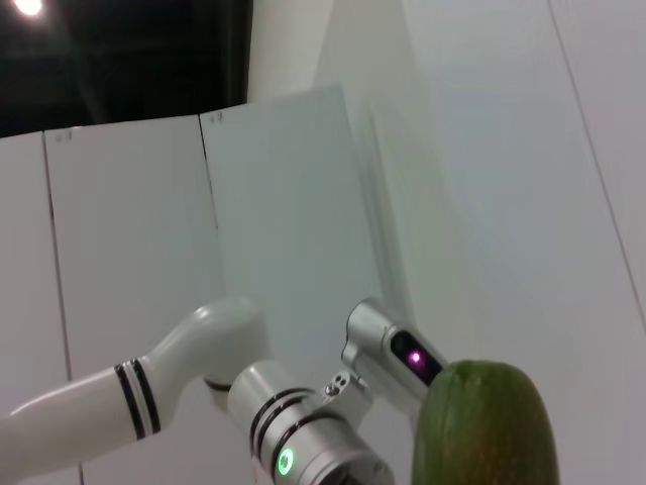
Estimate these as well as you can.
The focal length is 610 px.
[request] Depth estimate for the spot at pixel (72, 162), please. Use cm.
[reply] 150
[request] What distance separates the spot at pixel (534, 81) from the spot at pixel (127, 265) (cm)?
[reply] 107
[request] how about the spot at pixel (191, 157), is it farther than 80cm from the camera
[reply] Yes
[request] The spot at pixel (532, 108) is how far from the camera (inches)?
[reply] 29
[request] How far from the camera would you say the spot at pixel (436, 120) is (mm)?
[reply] 1019
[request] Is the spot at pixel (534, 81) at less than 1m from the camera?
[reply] Yes
